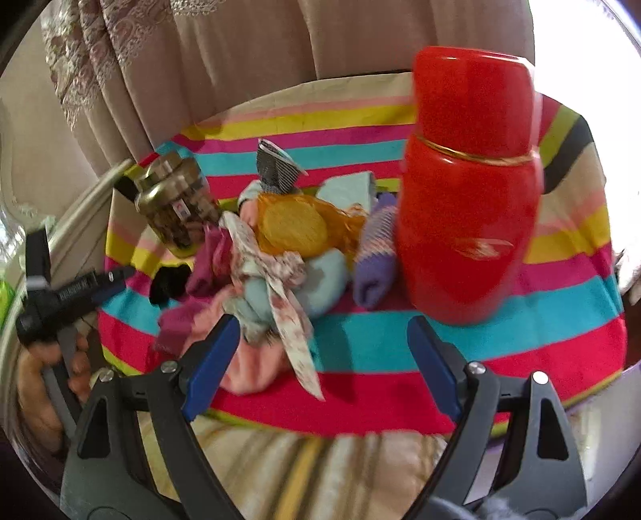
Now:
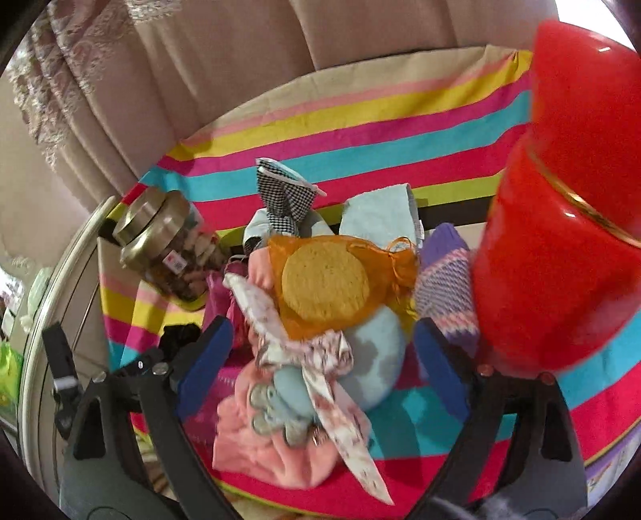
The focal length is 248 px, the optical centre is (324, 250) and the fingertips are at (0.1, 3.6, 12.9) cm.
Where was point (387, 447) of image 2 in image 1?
[326, 361]
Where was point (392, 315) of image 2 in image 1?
[339, 254]
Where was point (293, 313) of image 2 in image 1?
[267, 243]
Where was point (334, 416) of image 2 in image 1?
[284, 314]
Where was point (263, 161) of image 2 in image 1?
[263, 141]
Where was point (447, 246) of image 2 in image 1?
[384, 205]
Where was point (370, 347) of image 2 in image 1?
[319, 272]
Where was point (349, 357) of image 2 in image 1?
[302, 271]
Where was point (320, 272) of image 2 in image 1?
[291, 218]
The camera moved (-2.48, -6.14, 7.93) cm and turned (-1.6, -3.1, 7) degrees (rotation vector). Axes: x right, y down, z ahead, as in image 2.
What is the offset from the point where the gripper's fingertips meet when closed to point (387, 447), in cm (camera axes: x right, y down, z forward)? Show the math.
Match in image 1: (326, 361)
Lens distortion: too large to triangulate
Depth ≈ 15.1 cm
Right of the camera ≈ 5.1 cm
Down from the camera ≈ 16.2 cm
Offset = (right, down, depth) − fingertips = (5.1, 16.2, 15.1) − (0.1, 3.6, 12.9) = (5.0, 12.6, 2.2) cm
Is that point where the fingertips would close? no
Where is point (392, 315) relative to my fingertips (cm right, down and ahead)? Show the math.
Match in image 1: (339, 254)
Lens distortion: small
Corrected for the turn = (339, 254) rotated by (1.6, 3.1, -7) degrees = (352, 244)
Parallax in y = 244 − 315 = -71 px
Pixels from centre = 244 − 250 = -6 px
Depth = (focal length × move down − pixels from centre × move ahead) ÷ parallax = (248 × (-6.14) − (-6) × 7.93) ÷ (-71) = (-1522.72 − (-47.58)) ÷ (-71) = -1475.14 ÷ (-71) = 20.8 cm
Right of the camera ≈ 5.9 cm
Down from the camera ≈ 5.7 cm
Offset = (right, down, depth) − fingertips = (5.9, 5.7, 20.8) − (0.1, 3.6, 12.9) = (5.8, 2.1, 7.9) cm
Is that point where the fingertips would close? no
